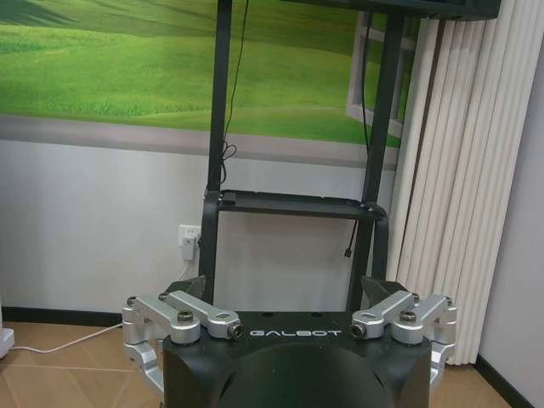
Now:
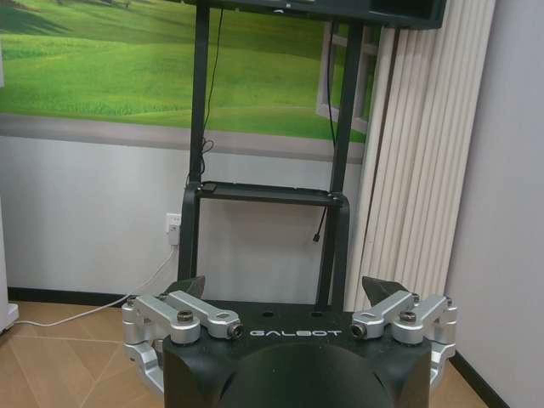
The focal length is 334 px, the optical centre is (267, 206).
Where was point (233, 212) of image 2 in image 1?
[253, 224]
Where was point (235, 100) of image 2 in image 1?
[257, 100]
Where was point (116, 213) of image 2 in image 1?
[124, 225]
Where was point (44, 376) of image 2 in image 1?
out of view
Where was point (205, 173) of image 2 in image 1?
[225, 182]
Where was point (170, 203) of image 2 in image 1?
[184, 215]
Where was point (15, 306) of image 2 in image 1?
[11, 331]
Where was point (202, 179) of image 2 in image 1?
[221, 188]
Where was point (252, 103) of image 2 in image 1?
[276, 103]
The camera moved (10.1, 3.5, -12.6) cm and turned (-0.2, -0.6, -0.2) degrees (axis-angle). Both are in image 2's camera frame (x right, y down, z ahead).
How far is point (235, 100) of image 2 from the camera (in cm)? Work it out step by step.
Match in image 1: (257, 100)
Lens distortion: small
Corrected for the turn = (257, 100) rotated by (0.2, 0.6, 0.2) degrees = (261, 99)
Shift in x = 261 - 235 = 26 px
Pixels from centre = 261 - 267 = -6 px
Depth = (focal length * move right - pixels from centre * move ahead) / shift = (334 * 10.1 - (-6) * (-12.6)) / 26 = (3373.4 - 75.6) / 26 = 3297.8 / 26 = 126.8 cm
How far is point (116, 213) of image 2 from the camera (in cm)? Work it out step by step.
Match in image 1: (124, 225)
Lens distortion: small
Corrected for the turn = (124, 225) rotated by (0.2, 0.6, 0.2) degrees = (128, 223)
Shift in x = 128 - 116 = 12 px
Pixels from centre = 128 - 267 = -139 px
Depth = (focal length * move right - pixels from centre * move ahead) / shift = (334 * 10.1 - (-139) * (-12.6)) / 12 = (3373.4 - 1751.4) / 12 = 1622 / 12 = 135.2 cm
